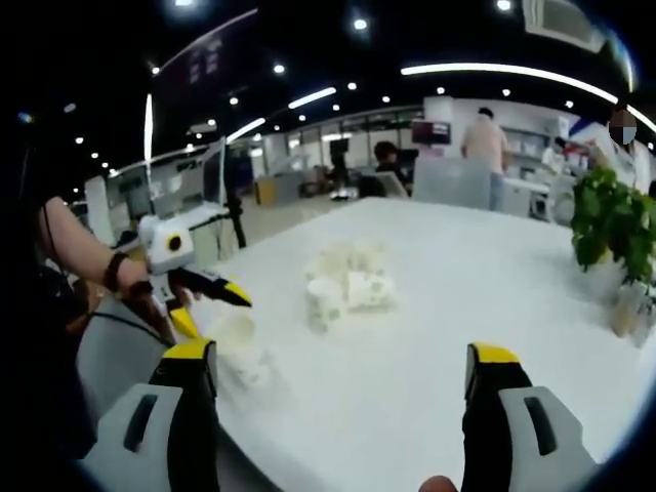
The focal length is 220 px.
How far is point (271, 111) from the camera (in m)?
4.529
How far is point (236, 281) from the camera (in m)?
0.519
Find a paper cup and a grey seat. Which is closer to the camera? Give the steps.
Paper cup: at (326, 306), depth ≈ 30.6 cm
Grey seat: at (456, 181), depth ≈ 100.2 cm
Depths: 30.6 < 100.2
Closer to the camera: paper cup
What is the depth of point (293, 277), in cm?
51.6
